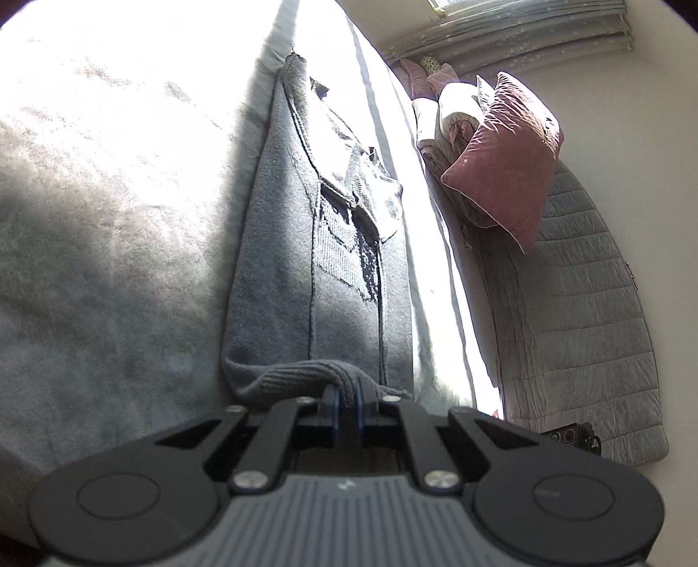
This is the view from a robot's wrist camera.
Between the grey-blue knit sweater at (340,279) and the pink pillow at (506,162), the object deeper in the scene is the pink pillow.
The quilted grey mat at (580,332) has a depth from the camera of 90 centimetres.
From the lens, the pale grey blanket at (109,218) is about 13 centimetres away.
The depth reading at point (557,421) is 80 centimetres.
